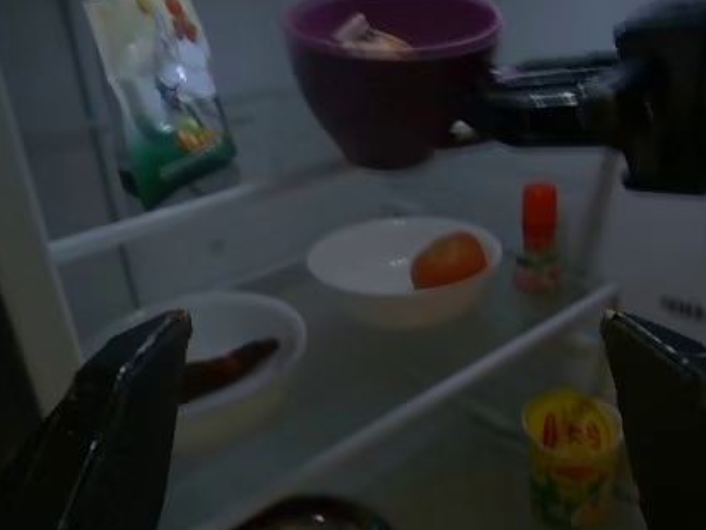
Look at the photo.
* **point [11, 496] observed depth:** 6.9 cm.
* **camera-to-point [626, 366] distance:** 9.7 cm.
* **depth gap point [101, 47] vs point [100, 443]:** 20.8 cm.
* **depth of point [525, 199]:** 53.4 cm.
